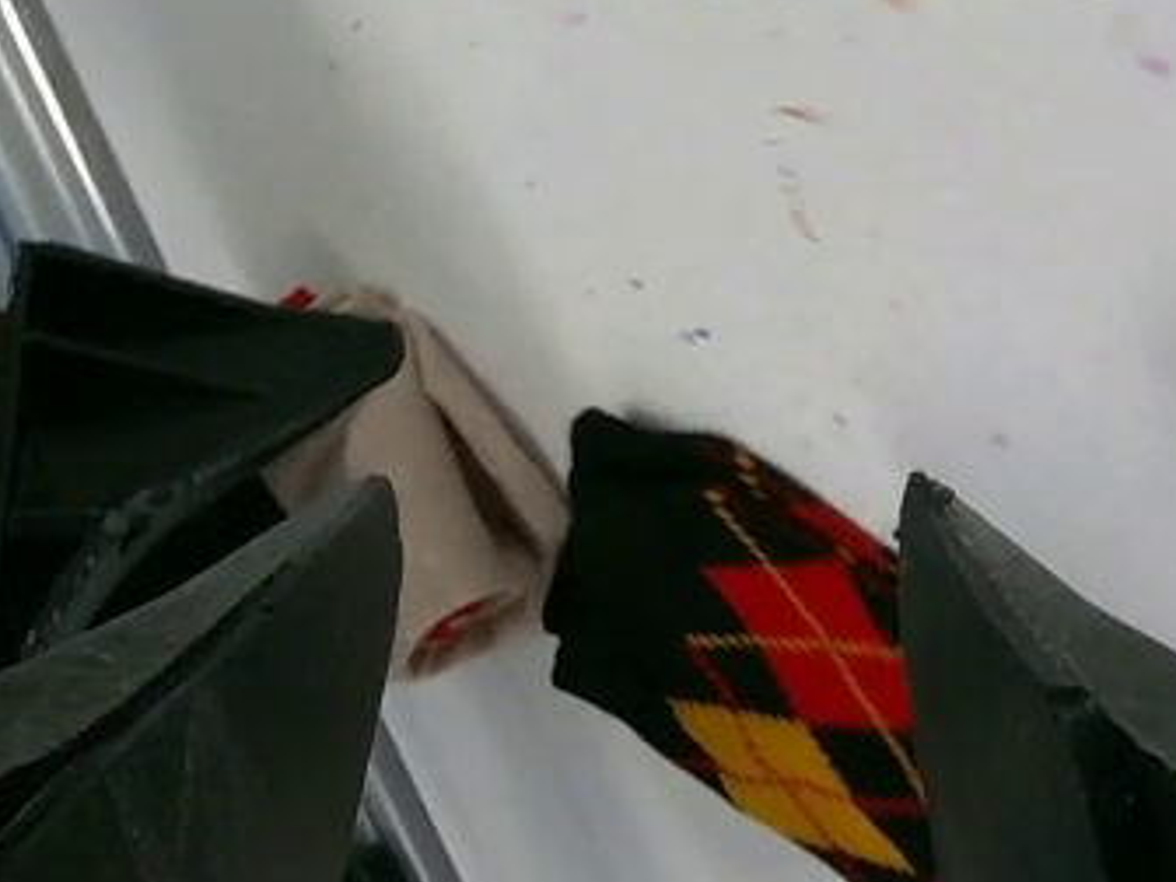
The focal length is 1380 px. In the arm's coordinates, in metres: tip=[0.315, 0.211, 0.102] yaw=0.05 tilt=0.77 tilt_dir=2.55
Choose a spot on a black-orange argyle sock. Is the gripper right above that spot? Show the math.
Black-orange argyle sock: at (722, 610)
Spot straight below the gripper: (1022, 266)
Gap right in the image ≈ -0.052 m
Gap up in the image ≈ -0.083 m
Image right, in the arm's axes = (cos(yaw), sin(yaw)) = (cos(0.05), sin(0.05)) = (0.999, 0.050)
Image up, in the arm's axes = (-sin(yaw), cos(yaw)) = (-0.050, 0.999)
Move = gap right × image right + gap up × image up = -0.052 × (0.999, 0.050) + (-0.083) × (-0.050, 0.999) = (-0.048, -0.086) m
Target = tip + move = (0.315, 0.211) + (-0.048, -0.086) = (0.267, 0.125) m
Length of the move = √((-0.048)² + (-0.086)²) = 0.098 m
Lined up (within 0.02 m)? 0.098 ≥ 0.02, so no
